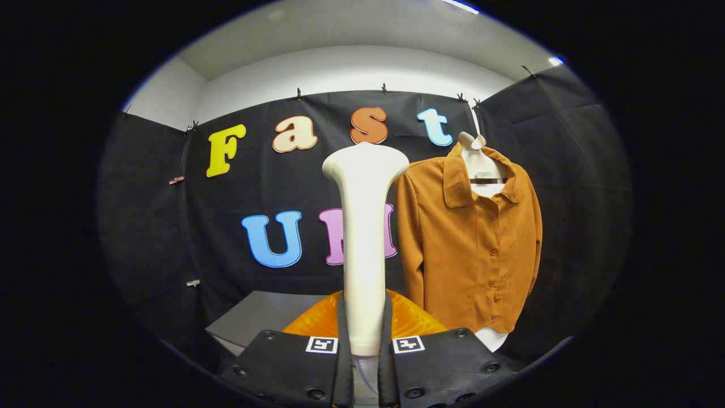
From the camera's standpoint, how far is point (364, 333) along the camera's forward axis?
0.290 feet

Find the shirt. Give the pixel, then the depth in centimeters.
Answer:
(473,243), 36.4 centimeters

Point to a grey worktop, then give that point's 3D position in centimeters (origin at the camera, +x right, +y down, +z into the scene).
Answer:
(257,320), at (-29.0, 33.2, 34.4)

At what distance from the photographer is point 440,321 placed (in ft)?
1.133

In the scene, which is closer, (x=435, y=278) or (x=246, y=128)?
(x=435, y=278)

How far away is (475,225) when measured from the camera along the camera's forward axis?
14.36 inches

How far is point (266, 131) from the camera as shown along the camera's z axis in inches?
31.92

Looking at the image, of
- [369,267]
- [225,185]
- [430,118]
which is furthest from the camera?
[430,118]

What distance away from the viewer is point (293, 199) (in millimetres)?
838

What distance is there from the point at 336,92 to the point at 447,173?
966 millimetres

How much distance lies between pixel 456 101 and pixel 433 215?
1274 millimetres

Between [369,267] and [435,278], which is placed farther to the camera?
[435,278]

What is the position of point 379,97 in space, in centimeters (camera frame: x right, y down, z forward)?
(7.4, -80.3, 93.2)

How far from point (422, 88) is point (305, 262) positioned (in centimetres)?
148.7

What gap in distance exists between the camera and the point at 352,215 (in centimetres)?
13.2

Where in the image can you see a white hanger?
(478,164)

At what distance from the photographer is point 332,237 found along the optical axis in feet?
2.841

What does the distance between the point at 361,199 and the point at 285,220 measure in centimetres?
79.3

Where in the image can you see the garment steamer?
(364,238)

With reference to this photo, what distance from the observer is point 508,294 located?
351 millimetres

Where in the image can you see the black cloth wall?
(147,226)

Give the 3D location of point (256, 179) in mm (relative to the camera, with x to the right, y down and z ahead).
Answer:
(-550, -184, 799)
